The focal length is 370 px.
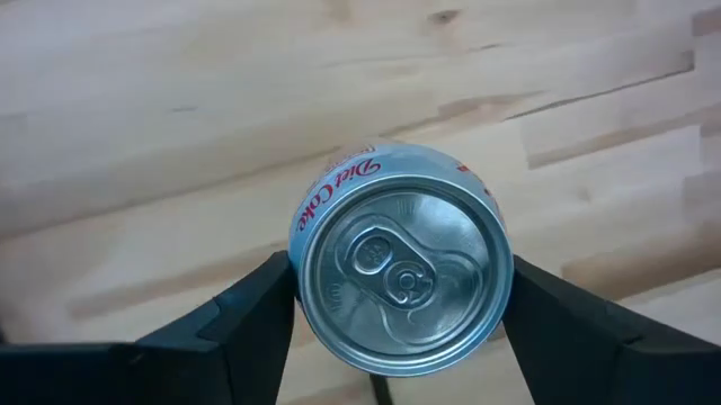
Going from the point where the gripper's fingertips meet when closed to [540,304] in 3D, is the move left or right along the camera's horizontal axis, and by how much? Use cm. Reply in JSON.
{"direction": "right", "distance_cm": 2.9}

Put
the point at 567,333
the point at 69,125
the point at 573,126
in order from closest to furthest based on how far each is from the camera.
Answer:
the point at 567,333, the point at 69,125, the point at 573,126

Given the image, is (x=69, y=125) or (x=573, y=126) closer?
(x=69, y=125)

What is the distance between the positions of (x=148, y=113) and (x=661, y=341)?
29.0 cm

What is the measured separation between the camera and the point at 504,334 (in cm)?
27.0

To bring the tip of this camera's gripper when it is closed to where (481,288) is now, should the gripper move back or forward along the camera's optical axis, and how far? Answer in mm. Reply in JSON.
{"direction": "back", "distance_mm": 17}

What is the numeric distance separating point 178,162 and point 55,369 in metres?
0.252

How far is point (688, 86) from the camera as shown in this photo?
0.299 metres

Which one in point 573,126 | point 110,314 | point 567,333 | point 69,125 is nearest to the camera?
point 567,333

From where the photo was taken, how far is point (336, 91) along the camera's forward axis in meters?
0.265

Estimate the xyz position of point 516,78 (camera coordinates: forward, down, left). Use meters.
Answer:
(0.280, -0.099, -0.118)

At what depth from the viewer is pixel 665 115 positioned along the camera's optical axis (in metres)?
0.301

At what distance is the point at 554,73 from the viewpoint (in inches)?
11.16

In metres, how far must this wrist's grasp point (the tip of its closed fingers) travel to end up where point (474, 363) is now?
0.199

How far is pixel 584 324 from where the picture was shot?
0.068 m

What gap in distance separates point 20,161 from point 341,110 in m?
0.223

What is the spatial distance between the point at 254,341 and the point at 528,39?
11.69 inches

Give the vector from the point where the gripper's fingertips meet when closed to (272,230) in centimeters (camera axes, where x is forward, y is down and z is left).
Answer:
(16.6, -0.1, 7.9)

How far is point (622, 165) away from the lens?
30.4 centimetres

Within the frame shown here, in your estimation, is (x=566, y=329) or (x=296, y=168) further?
(x=296, y=168)

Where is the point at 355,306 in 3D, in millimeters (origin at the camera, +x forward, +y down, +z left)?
(92, 26, 2)

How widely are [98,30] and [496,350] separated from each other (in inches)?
14.00

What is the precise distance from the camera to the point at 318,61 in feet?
0.855

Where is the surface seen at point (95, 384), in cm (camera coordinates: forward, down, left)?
(3.5, 1.7, 2.6)

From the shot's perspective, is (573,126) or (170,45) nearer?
(170,45)

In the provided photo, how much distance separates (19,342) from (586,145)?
18.15 inches

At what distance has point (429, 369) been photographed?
93 millimetres
